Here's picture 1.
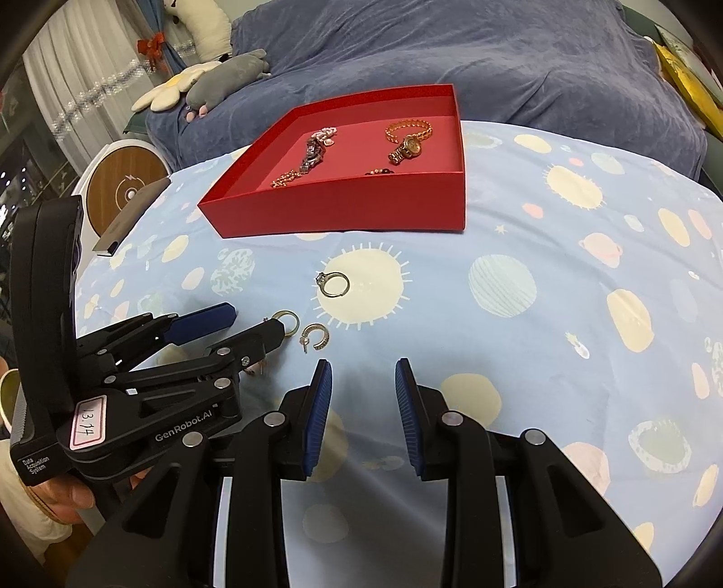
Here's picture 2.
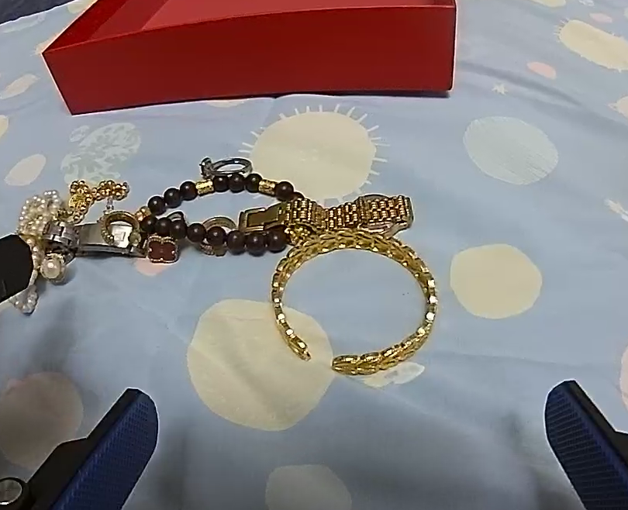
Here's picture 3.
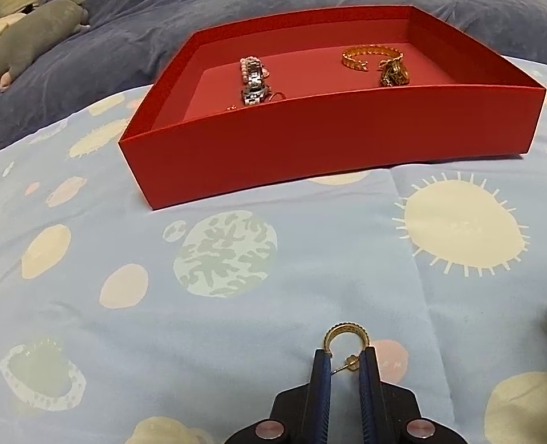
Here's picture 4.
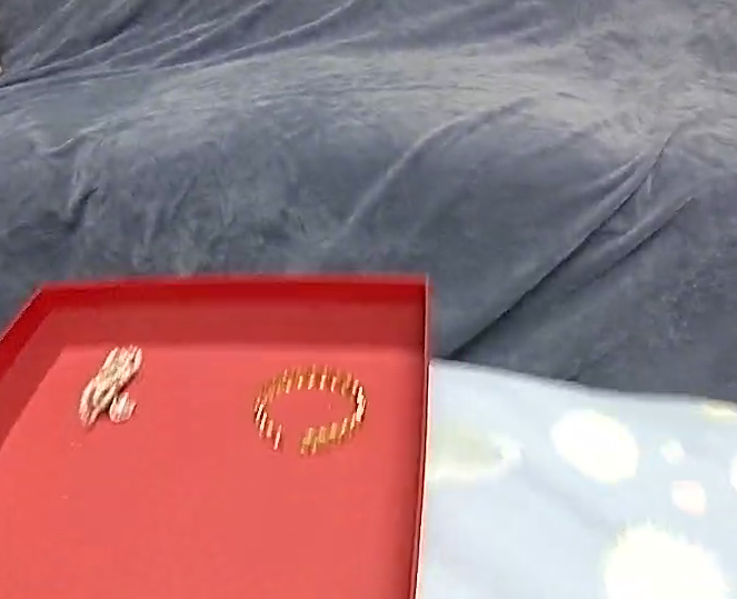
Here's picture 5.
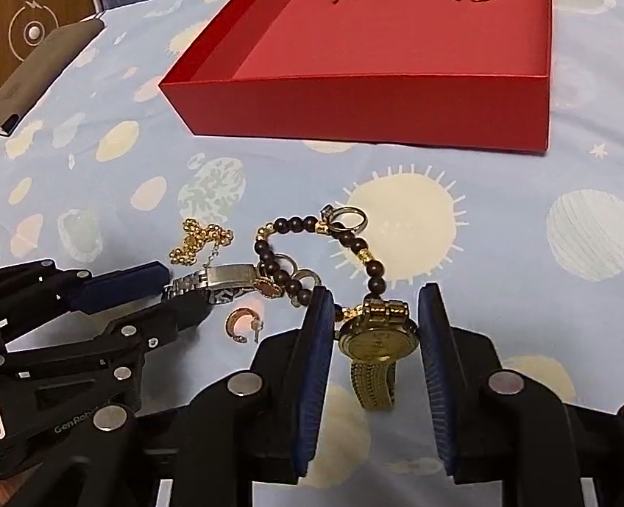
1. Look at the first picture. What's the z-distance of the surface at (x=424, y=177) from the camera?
The camera is 15.8 centimeters from the surface at (x=424, y=177).
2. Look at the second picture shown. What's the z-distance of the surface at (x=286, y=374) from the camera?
About 15.4 centimeters.
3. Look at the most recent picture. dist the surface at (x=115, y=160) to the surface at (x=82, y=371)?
That's roughly 22.0 centimeters.
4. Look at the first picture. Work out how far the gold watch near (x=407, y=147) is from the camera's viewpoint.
Its depth is about 25.4 centimeters.
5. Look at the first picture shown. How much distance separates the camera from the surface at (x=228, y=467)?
Maybe 6.3 centimeters.
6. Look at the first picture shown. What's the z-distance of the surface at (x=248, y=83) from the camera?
90.8 centimeters.
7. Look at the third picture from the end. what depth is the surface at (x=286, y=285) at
About 14.8 centimeters from the camera.
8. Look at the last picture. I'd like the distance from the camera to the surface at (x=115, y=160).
The surface at (x=115, y=160) sits about 33.4 centimeters away.
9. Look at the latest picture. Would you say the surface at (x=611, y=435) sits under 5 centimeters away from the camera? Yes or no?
no
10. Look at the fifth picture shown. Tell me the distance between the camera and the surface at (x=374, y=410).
Roughly 17.6 centimeters from the viewpoint.
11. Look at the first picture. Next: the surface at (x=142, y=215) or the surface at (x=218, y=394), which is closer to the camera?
Going with the surface at (x=218, y=394).
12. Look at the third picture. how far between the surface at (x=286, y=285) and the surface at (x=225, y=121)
About 8.4 centimeters apart.
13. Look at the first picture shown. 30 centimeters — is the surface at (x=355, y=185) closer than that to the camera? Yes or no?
yes
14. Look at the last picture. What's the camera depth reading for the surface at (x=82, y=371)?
16.1 centimeters or so.
